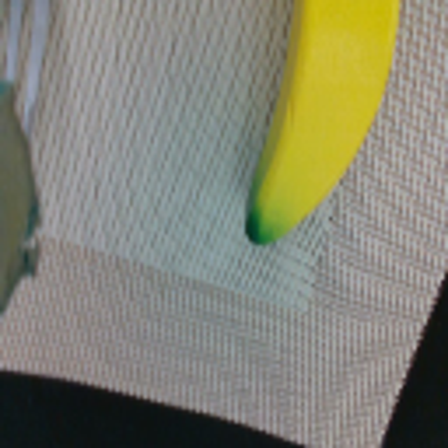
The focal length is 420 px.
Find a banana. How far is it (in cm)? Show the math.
Location: (327, 106)
Edge pixels: (276, 110), (365, 131)
Size in pixels = √((365 - 276)² + (131 - 110)²) = 91 px
True size ≈ 2.0 cm
Depth = focal length · true size / size in pixels = 420 · 2.0 / 91 = 9.2 cm
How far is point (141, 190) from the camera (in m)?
0.129
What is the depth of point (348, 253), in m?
0.135
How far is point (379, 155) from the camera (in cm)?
12.4
